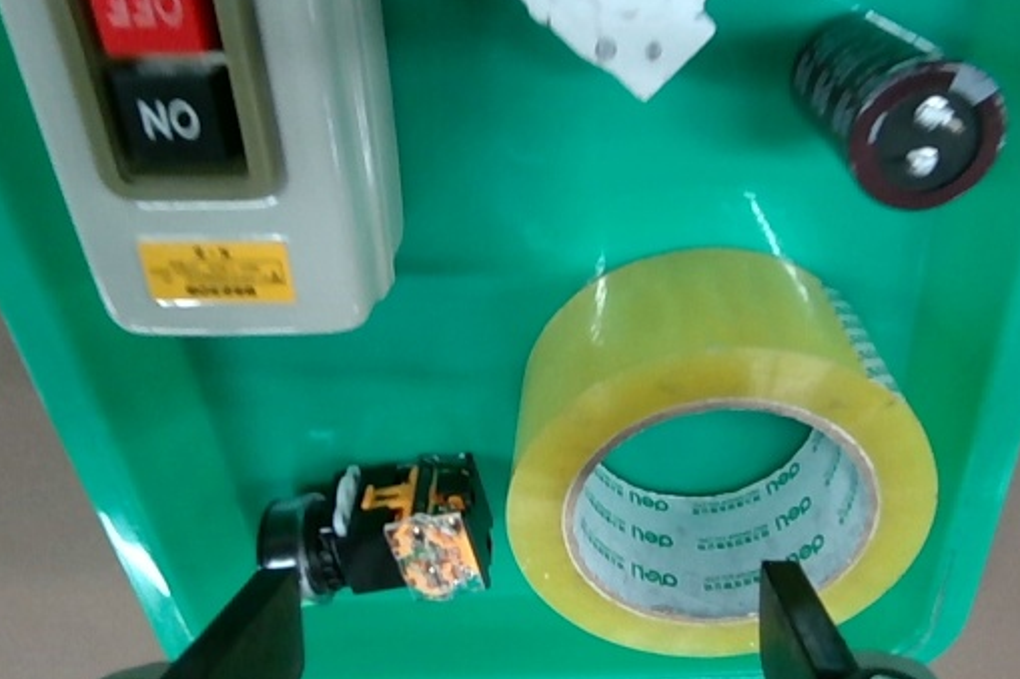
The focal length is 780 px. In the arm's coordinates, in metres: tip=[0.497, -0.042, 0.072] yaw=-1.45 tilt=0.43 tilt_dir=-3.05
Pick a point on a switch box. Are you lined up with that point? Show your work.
Switch box: at (187, 77)
Where the gripper would land: (542, 471)
Error right in the image: about -0.059 m
Error up in the image: about 0.100 m
Image right, in the arm's axes = (cos(yaw), sin(yaw)) = (cos(-1.45), sin(-1.45)) = (0.121, -0.993)
Image up, in the arm's axes = (-sin(yaw), cos(yaw)) = (0.993, 0.121)
Move = error right * image right + error up * image up = -0.059 * (0.121, -0.993) + 0.100 * (0.993, 0.121) = (0.092, 0.071) m
New position = tip + move = (0.497, -0.042) + (0.092, 0.071) = (0.589, 0.029) m
Length of the move = sqrt(0.092^2 + 0.071^2) = 0.116 m
Lined up (within 0.02 m)? 0.116 >= 0.02, so no
